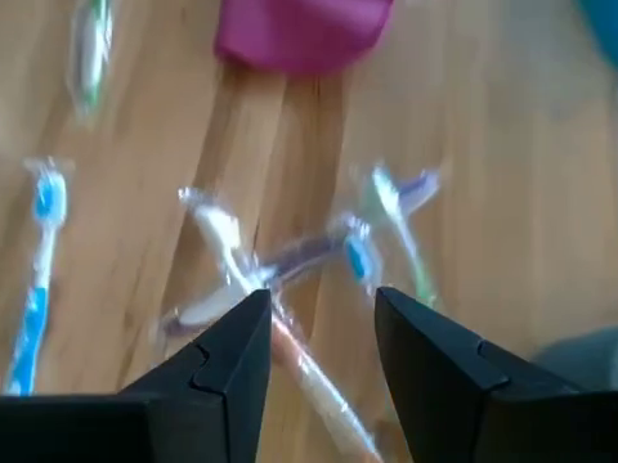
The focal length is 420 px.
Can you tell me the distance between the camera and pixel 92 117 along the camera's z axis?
0.840 feet

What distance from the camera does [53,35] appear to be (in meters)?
0.27

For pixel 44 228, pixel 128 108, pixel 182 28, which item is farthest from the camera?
pixel 182 28

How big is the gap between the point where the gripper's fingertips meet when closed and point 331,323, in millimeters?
139

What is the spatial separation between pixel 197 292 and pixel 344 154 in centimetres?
12.8

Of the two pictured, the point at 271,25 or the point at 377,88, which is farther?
the point at 377,88

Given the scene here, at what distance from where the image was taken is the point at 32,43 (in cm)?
26.4

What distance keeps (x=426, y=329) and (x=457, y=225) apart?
0.680 ft

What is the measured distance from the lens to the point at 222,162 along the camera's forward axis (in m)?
0.26

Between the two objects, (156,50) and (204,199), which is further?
(156,50)

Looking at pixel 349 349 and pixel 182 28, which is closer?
pixel 349 349

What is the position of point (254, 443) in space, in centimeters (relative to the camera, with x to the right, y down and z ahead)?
(-1.1, 4.2, 8.1)

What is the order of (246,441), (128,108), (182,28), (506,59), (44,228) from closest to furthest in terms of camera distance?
(246,441), (44,228), (128,108), (182,28), (506,59)

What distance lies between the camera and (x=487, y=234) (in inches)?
10.81

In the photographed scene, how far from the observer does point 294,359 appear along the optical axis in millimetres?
235

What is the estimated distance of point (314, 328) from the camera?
242 millimetres

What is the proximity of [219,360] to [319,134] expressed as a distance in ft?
0.75

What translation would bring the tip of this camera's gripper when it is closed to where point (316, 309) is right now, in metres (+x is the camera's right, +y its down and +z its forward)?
(-0.002, 0.027, 0.136)

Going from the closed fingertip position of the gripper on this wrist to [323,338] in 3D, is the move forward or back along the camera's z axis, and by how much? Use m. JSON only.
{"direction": "forward", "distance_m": 0.132}

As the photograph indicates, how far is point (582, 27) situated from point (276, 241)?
0.30 meters

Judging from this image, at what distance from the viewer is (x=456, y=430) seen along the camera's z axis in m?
0.07

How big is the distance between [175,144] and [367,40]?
0.456ft

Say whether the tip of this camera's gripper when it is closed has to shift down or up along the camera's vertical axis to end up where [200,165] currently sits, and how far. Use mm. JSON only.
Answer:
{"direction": "up", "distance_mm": 60}

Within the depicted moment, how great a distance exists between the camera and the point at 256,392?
0.08 metres

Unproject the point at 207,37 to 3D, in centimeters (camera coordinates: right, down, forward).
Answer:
(-7.0, -13.4, 28.4)

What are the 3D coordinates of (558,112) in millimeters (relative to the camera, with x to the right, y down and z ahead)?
(181, -87, 310)

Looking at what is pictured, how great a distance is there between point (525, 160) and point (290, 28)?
18.4 cm
